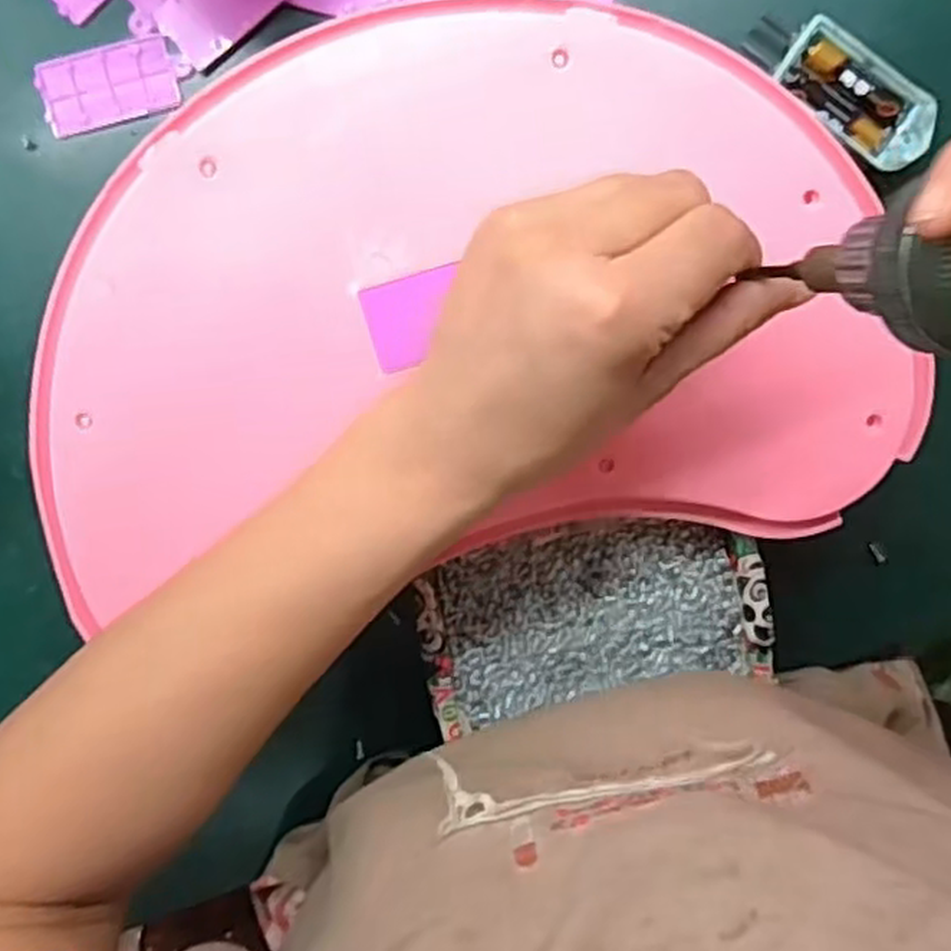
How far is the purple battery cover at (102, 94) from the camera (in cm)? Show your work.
Edge pixels: (42, 107), (188, 66)
Real size ≈ 6.9 cm
Apparent size = √((188 - 42)² + (107 - 66)²) = 152 px
Focal length ≈ 880 px
Distance = focal length × real size / apparent size = 880 × 6.9 / 152 = 39.9 cm
